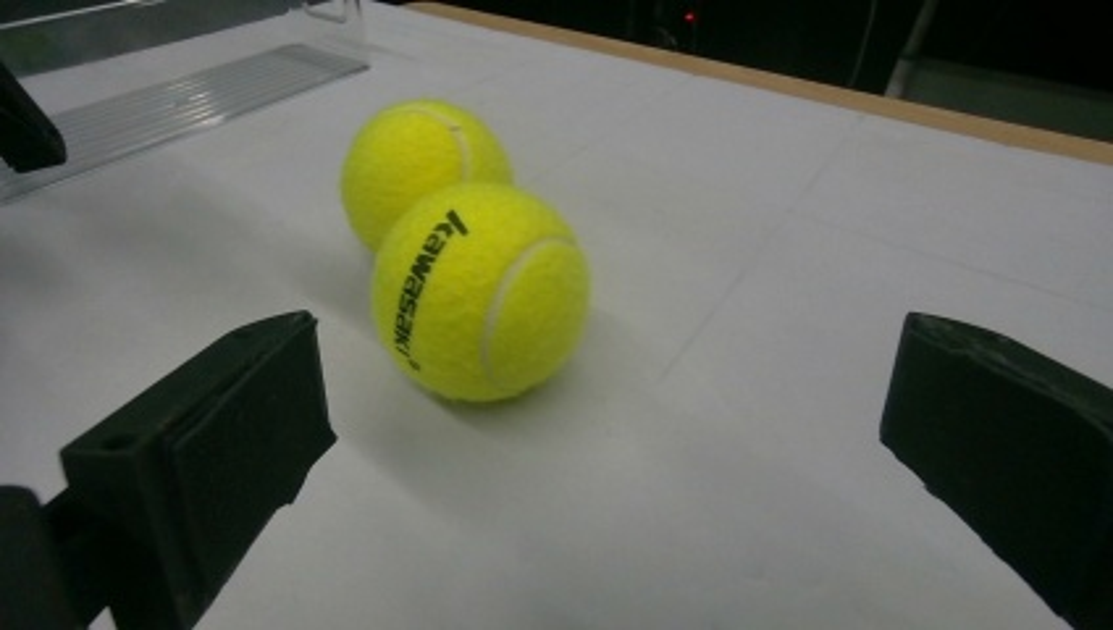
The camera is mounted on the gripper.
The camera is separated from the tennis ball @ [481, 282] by 147 millimeters.
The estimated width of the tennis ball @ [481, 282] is 61 millimeters.
